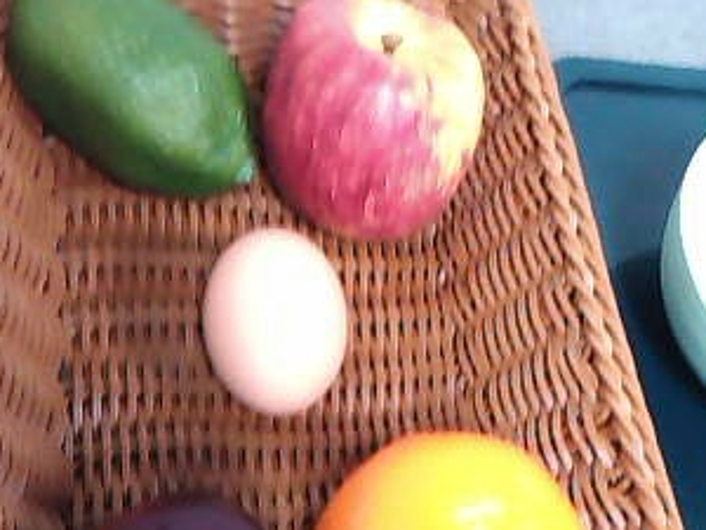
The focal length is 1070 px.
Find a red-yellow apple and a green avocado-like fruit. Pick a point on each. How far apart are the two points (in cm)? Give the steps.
Red-yellow apple: at (373, 118), depth: about 32.0 cm
Green avocado-like fruit: at (116, 69), depth: about 31.4 cm
Offset in the image plane: about 7.5 cm
Depth offset = 32.0 - 31.4 = 0.6 cm
Straight-line distance = sqrt(offset in the image plane^2 + depth offset^2) = sqrt(7.5^2 + 0.6^2) = 7.5 cm
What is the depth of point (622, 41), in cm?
48.6
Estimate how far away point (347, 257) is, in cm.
37.3
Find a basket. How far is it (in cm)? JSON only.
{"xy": [69, 399], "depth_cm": 32.0}
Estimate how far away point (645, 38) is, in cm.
49.2
